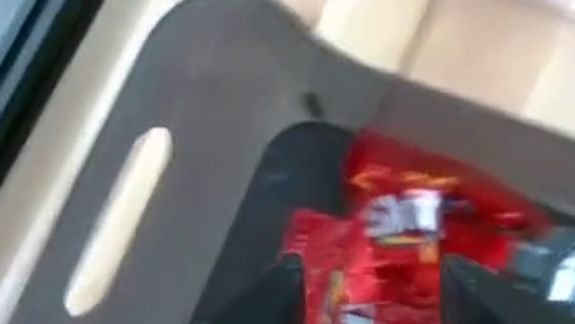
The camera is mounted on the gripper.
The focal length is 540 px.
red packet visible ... yes
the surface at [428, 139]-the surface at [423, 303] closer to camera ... the surface at [423, 303]
